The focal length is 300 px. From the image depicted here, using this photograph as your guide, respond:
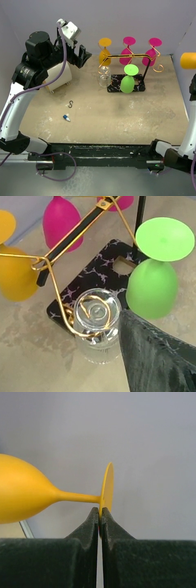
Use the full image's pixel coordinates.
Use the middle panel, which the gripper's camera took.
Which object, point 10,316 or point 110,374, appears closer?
point 110,374

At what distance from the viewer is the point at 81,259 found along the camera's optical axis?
0.74 meters

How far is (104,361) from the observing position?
1.412 feet

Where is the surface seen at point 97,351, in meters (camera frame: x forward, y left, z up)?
(0.396, 0.002, -0.074)

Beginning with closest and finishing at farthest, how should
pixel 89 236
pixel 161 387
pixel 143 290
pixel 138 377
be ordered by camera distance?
1. pixel 161 387
2. pixel 138 377
3. pixel 143 290
4. pixel 89 236

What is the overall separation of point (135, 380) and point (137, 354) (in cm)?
1.2

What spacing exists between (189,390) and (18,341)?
0.59m

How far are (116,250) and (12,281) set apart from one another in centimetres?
31.4

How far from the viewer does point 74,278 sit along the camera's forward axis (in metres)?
0.69

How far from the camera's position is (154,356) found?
104 millimetres

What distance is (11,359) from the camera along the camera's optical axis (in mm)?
617

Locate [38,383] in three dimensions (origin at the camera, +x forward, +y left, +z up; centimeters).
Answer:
(59.5, 12.1, -17.9)

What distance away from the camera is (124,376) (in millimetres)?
605

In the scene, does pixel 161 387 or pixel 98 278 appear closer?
pixel 161 387

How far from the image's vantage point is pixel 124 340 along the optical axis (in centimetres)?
14.2

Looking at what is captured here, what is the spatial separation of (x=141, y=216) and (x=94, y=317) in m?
0.32

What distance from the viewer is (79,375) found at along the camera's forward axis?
1.980ft

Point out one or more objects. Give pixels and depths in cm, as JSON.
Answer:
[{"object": "rack", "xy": [110, 205], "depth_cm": 44.9}]
